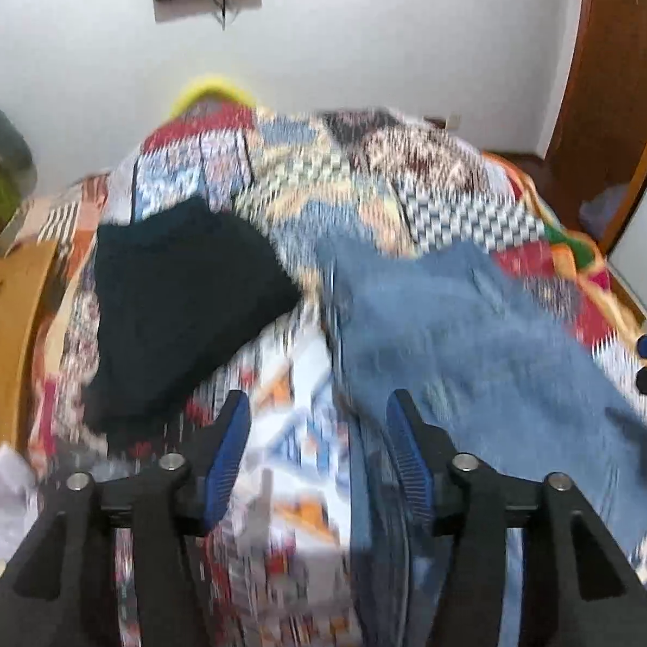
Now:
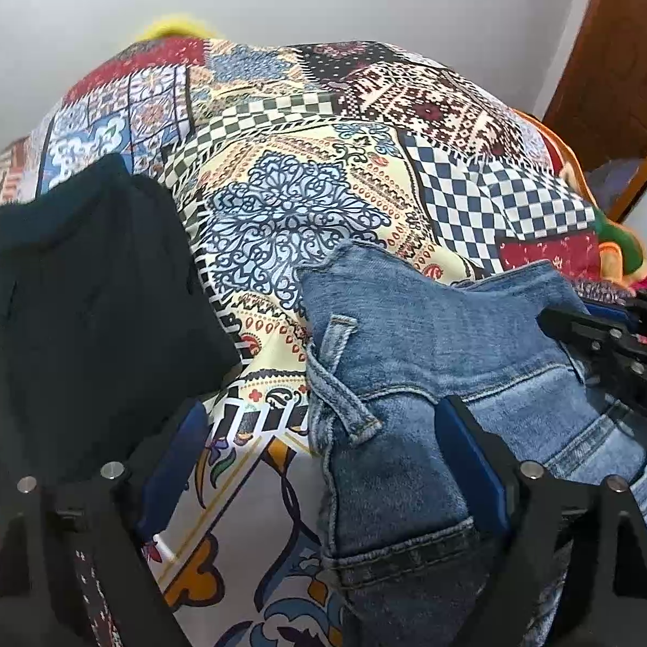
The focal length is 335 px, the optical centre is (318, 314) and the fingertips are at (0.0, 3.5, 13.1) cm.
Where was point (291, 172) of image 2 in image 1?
[325, 212]
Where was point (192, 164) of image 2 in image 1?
[259, 207]
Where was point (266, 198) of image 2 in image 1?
[312, 227]
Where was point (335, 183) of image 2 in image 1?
[351, 218]
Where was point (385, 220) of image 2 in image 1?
[381, 239]
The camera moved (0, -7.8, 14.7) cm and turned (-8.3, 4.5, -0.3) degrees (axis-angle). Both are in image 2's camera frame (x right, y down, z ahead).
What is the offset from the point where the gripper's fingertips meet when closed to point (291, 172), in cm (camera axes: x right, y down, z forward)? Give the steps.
Same point in image 1: (325, 212)
Lens distortion: too large to triangulate
Estimated depth ≈ 21.7 cm
Right of the camera ≈ -1.8 cm
Down from the camera ≈ -9.9 cm
Offset = (right, down, depth) - fingertips = (-1.8, -9.9, 21.7) - (0.0, 3.5, 13.1) = (-1.8, -13.4, 8.6) cm
If I closed now, would that point be between the fingertips? no
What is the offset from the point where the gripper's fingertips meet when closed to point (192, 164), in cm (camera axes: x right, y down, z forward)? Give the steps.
Same point in image 1: (259, 207)
Lens distortion: too large to triangulate
Estimated depth ≈ 27.1 cm
Right of the camera ≈ -11.6 cm
Down from the camera ≈ -13.9 cm
Offset = (right, down, depth) - fingertips = (-11.6, -13.9, 27.1) - (0.0, 3.5, 13.1) = (-11.6, -17.4, 14.0) cm
If I closed now, would that point be between the fingertips? no
